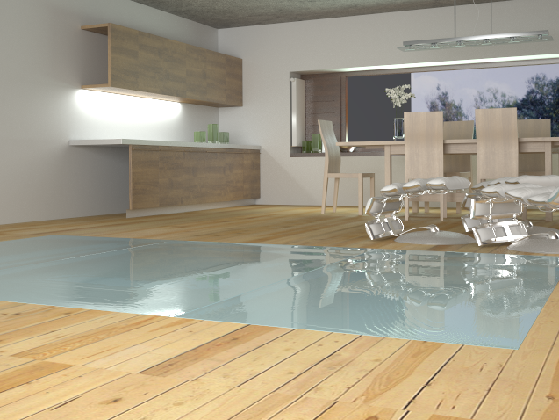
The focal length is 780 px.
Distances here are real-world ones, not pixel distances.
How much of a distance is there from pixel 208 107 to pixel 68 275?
7102 millimetres

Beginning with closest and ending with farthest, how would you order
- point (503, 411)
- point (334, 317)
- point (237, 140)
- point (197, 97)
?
point (503, 411) < point (334, 317) < point (197, 97) < point (237, 140)

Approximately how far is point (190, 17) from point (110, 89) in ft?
7.32

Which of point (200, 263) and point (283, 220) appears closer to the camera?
point (200, 263)

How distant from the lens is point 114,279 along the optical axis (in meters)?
3.53

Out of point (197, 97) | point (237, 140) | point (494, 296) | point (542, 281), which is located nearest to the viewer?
point (494, 296)

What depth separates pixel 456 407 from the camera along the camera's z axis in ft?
5.55

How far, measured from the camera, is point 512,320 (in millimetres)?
2633

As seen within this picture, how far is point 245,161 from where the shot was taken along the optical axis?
1020cm

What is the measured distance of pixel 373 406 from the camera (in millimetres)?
1692

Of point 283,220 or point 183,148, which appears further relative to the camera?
point 183,148

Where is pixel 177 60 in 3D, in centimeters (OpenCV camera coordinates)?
(-120, -177, 906)

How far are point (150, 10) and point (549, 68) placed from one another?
4859 mm

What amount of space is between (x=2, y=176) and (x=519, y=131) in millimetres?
5548

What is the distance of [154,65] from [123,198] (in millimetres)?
1543

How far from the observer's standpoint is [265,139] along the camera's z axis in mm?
10571

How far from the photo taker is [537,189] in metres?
4.83

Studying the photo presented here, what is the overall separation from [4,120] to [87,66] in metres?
1.40

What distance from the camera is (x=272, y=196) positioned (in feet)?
34.7

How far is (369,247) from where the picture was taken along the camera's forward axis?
4958 mm

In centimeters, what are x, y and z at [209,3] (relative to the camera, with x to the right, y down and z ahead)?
(-83, -244, 903)

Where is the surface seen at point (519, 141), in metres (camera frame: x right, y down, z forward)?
(2.15, -0.63, 7.14)

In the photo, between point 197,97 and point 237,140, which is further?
point 237,140
